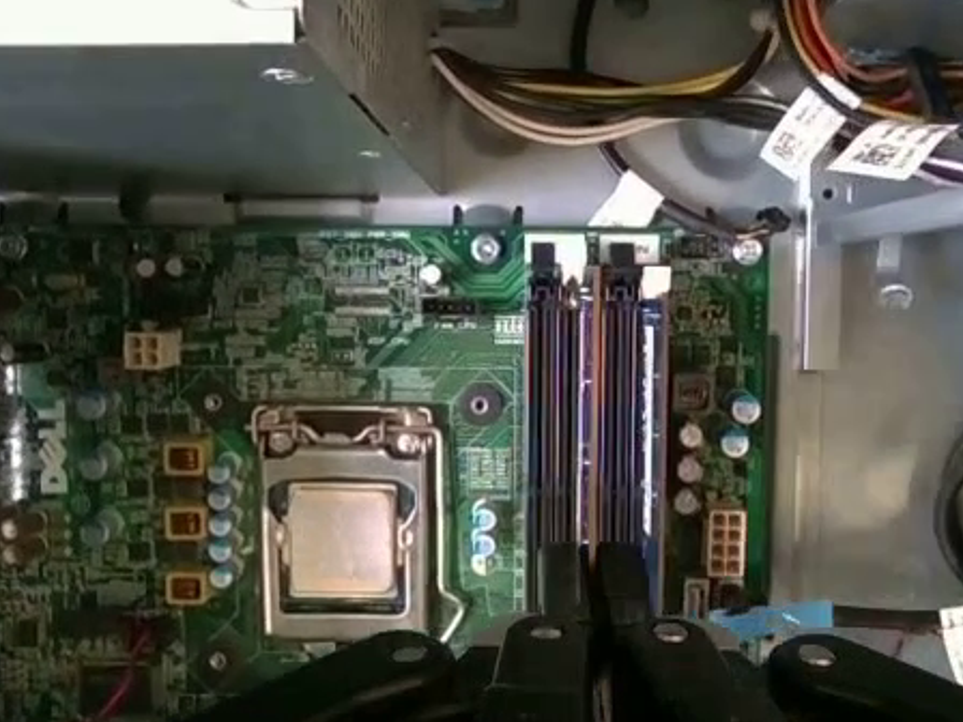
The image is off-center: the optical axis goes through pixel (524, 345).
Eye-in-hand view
Q: Using a camera-centered coordinate system with x right, y up, z backward, where is the square metal processor socket, in cm?
A: [-5.2, -5.7, -23.6]
